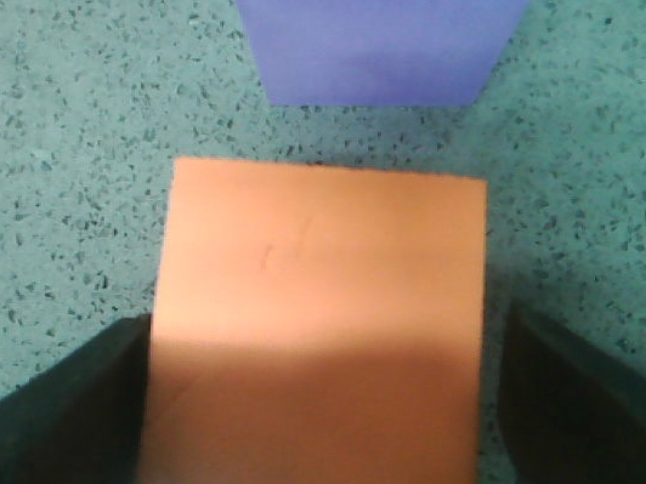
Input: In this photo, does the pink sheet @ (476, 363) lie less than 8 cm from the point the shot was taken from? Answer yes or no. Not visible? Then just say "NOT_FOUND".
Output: NOT_FOUND
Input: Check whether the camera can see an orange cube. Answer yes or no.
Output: Yes.
